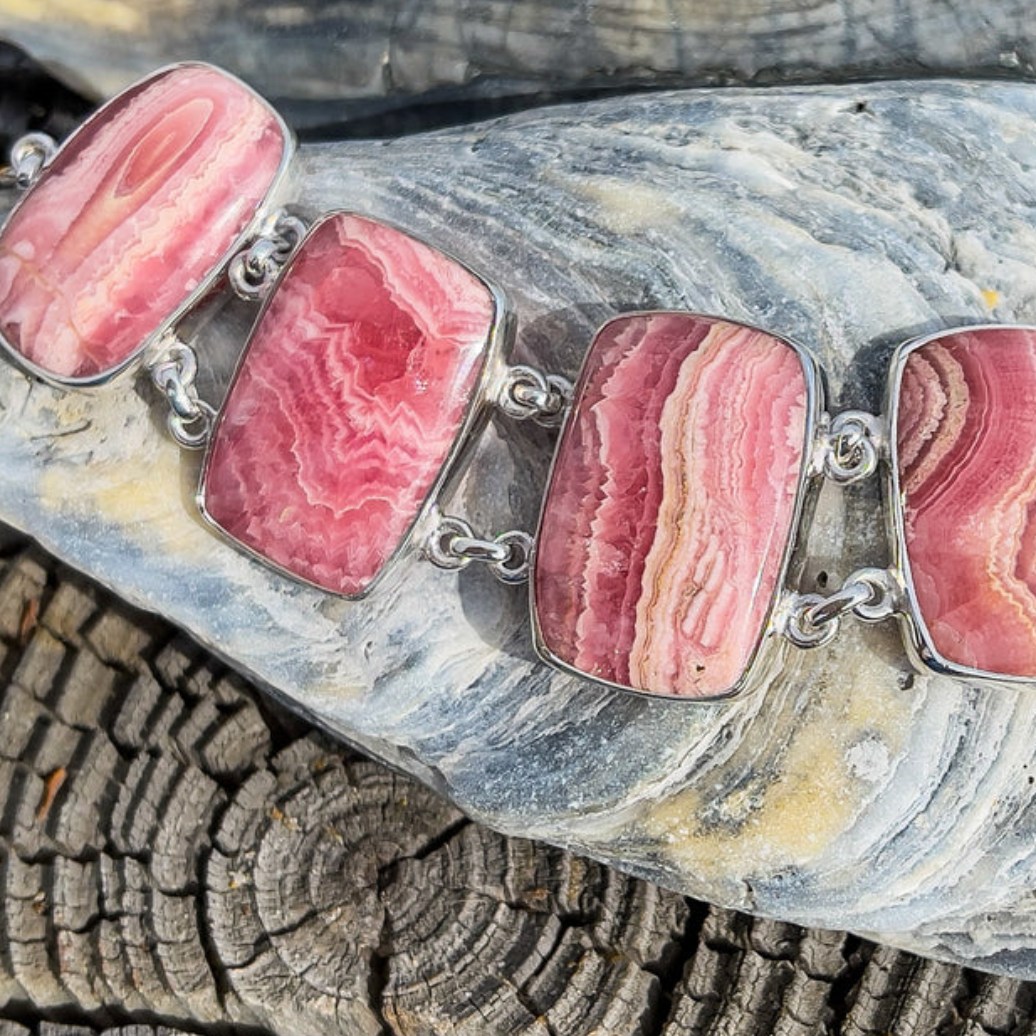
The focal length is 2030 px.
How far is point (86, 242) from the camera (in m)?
0.16
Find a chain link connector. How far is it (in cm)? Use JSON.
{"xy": [840, 605], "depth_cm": 15.3}
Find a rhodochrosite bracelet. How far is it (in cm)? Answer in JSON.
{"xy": [712, 427], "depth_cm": 15.1}
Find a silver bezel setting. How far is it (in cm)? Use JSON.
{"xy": [793, 529], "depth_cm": 15.3}
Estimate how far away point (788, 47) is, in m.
0.18
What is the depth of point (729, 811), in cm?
15.7
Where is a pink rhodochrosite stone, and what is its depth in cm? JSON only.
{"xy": [672, 502], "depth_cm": 15.1}
